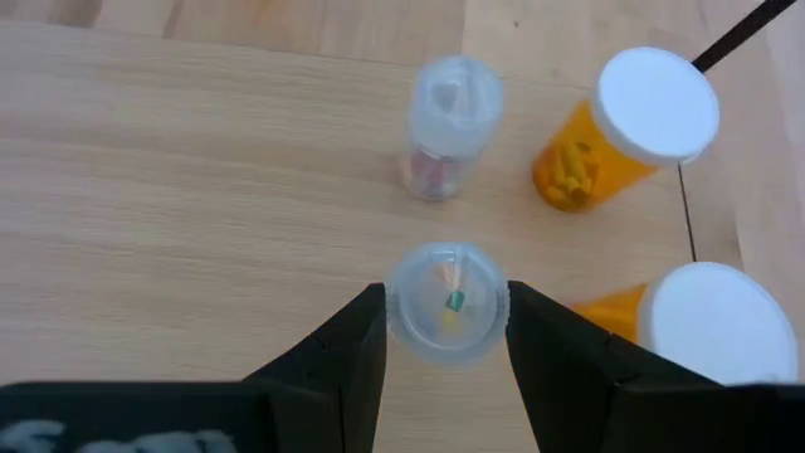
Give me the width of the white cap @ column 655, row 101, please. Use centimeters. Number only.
4.4
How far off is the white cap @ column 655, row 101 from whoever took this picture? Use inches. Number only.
5.6
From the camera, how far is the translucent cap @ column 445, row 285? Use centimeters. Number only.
10.3
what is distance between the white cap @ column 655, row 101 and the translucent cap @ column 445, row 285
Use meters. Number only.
0.106
